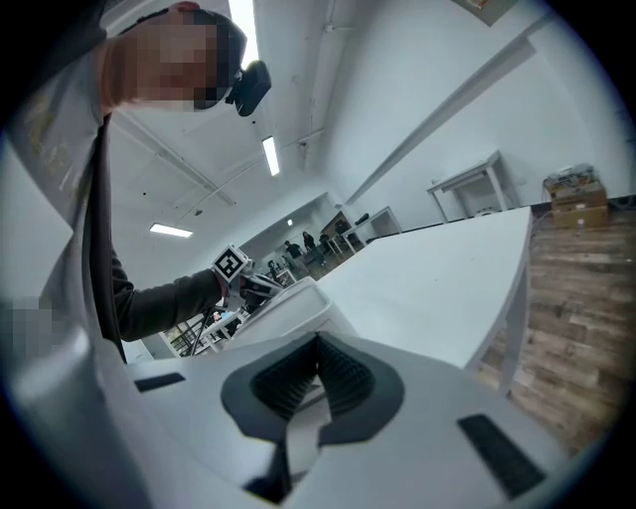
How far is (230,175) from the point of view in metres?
2.91

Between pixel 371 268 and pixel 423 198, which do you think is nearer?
pixel 371 268

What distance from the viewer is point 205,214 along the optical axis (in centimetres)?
352.8

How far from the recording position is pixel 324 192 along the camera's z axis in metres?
4.47

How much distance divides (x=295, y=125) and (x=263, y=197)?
7.316ft

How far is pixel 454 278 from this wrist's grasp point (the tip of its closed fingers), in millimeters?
204

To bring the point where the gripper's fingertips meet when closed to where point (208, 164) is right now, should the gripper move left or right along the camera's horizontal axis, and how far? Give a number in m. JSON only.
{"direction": "left", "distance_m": 2.201}

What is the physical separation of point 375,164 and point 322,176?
2.38m

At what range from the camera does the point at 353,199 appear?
401.6 centimetres

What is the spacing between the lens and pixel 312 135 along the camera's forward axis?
274.1cm

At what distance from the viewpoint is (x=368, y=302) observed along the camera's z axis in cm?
26.8

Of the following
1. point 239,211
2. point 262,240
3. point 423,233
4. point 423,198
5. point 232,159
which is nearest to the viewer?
point 423,233

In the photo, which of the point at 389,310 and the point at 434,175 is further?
the point at 434,175

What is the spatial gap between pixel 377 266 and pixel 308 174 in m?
4.79

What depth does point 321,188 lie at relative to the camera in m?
4.43

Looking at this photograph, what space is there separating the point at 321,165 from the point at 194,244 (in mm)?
4513

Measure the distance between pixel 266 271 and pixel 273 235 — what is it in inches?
52.46

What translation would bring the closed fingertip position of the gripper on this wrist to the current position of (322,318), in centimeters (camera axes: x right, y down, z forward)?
(0.9, 0.0, 2.5)

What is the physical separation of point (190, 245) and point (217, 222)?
3.701 ft

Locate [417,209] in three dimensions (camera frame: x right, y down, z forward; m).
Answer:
(1.725, -0.908, 2.321)

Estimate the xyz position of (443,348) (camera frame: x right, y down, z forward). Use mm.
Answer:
(113, 81, 102)

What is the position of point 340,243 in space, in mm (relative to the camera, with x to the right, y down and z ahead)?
(693, -608, 5247)

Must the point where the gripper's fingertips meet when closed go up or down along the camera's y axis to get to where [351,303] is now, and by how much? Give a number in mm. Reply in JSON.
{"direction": "down", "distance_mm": 38}

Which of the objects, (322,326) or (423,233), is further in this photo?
(423,233)

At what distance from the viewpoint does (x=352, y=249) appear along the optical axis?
3645mm

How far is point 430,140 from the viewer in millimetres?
1354

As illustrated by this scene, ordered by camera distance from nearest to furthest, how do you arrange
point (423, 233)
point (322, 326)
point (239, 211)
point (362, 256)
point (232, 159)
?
point (322, 326)
point (423, 233)
point (362, 256)
point (232, 159)
point (239, 211)
